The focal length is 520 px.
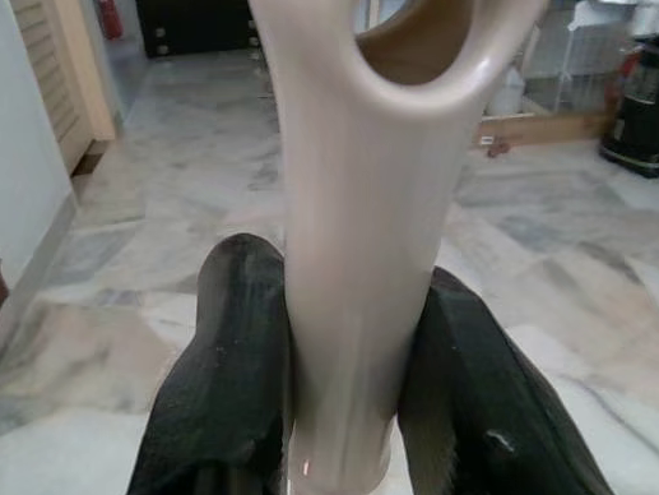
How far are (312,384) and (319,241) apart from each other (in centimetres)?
2.7

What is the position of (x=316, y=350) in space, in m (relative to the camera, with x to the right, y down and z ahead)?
(-0.002, 0.015, 0.076)

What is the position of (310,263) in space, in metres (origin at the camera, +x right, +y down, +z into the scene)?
(-0.003, 0.002, 0.068)

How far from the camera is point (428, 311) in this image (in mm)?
84

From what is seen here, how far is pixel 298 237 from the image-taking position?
6.8 cm

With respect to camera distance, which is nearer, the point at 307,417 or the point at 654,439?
the point at 307,417

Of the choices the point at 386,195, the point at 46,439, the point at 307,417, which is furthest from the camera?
the point at 46,439

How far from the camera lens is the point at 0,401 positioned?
3.284 feet

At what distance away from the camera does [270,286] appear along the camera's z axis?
0.259 feet

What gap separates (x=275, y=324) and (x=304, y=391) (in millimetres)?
16

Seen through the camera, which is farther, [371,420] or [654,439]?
[654,439]

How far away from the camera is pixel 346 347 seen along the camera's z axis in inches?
2.92

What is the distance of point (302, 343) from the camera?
0.253 feet

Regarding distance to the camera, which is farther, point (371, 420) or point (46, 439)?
point (46, 439)

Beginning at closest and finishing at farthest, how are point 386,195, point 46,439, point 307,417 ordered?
point 386,195
point 307,417
point 46,439

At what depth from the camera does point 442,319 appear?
0.08 meters

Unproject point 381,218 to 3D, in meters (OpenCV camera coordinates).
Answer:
(0.006, -0.003, 0.062)

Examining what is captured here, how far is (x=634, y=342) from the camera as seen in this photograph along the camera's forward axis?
3.640ft

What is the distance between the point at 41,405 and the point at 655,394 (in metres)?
1.17

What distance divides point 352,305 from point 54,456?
1.03 m

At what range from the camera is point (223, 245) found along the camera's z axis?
11.3 cm

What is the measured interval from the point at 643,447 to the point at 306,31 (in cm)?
106.9
